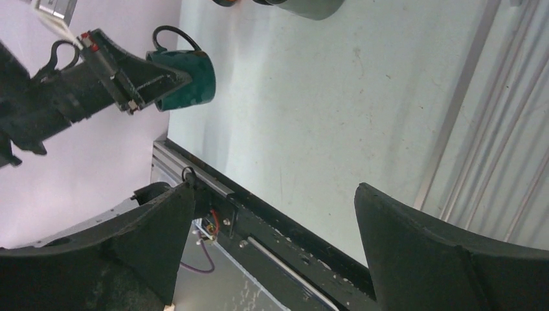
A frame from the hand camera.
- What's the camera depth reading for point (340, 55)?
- 14.9 in.
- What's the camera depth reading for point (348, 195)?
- 15.1 in.
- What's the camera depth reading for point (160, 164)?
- 30.9 in.
